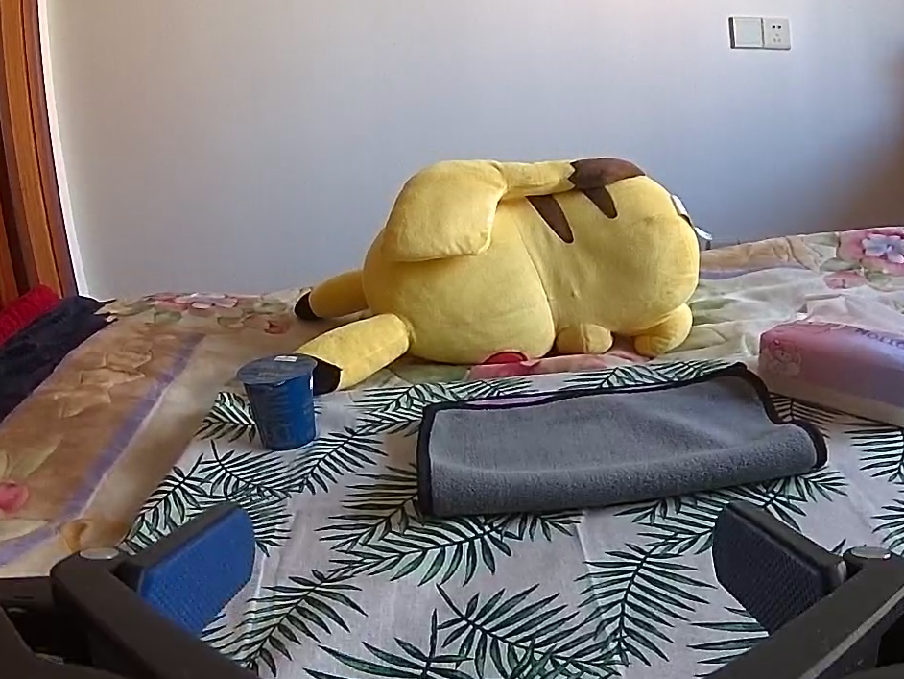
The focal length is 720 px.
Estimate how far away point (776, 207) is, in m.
1.798
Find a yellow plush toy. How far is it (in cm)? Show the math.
Pixel: (540, 264)
Endpoints: (362, 263), (698, 260)
Apparent size = √((698 - 362)² + (263 - 260)²) = 336 px
Actual size ≈ 38.0 cm
Depth = focal length · actual size / apparent size = 720 · 38.0 / 336 = 81.4 cm
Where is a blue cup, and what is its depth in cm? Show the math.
Pixel: (281, 403)
Endpoints: (248, 402), (312, 402)
Apparent size = 312 - 248 = 64 px
Actual size ≈ 5.4 cm
Depth = focal length · actual size / apparent size = 720 · 5.4 / 64 = 60.8 cm
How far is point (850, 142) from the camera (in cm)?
173.4
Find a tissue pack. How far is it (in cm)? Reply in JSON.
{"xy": [852, 370], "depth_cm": 55.3}
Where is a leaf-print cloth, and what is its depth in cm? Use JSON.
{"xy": [463, 600], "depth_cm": 39.2}
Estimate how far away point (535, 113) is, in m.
1.720
